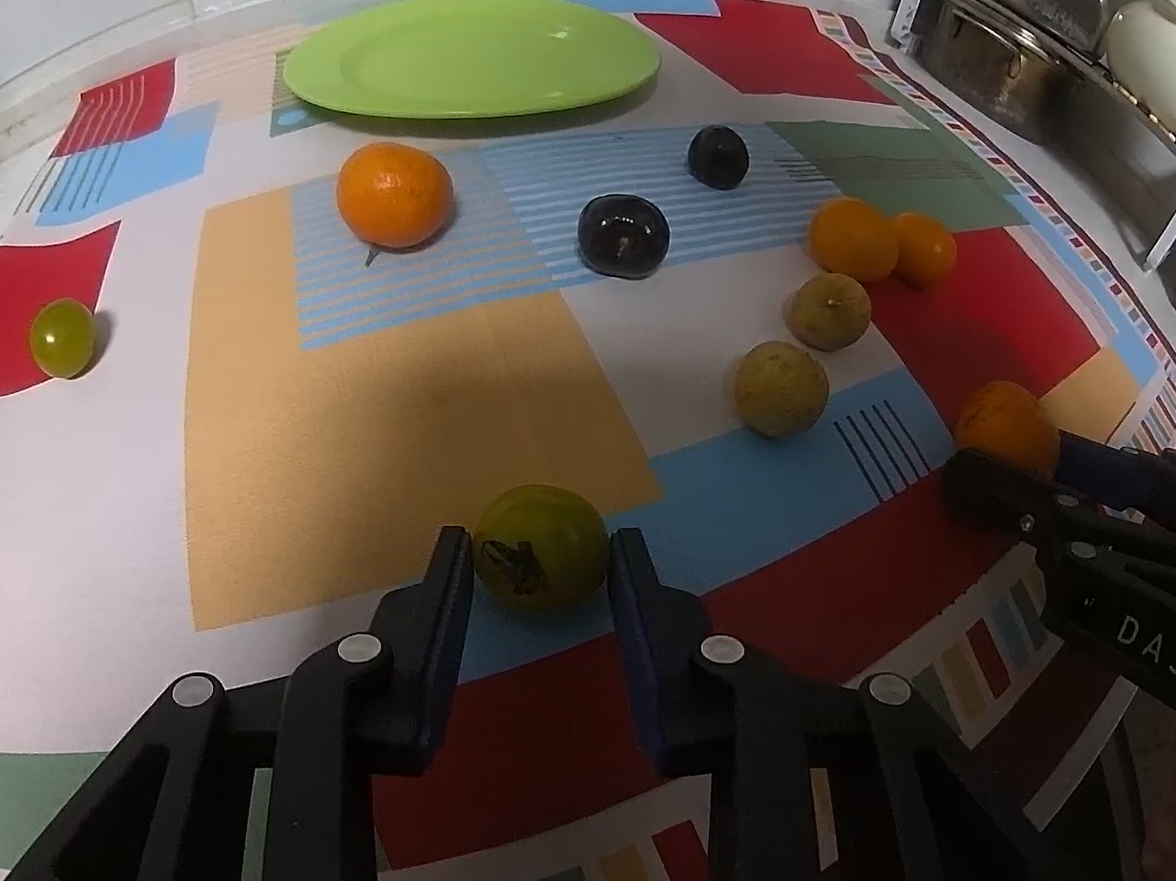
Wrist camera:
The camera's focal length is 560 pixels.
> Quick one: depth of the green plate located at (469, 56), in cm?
29.1
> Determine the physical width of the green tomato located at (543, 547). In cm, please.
2.8
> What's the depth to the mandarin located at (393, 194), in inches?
6.6
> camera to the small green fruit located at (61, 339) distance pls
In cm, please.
14.1
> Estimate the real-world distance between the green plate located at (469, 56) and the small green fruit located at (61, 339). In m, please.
0.268
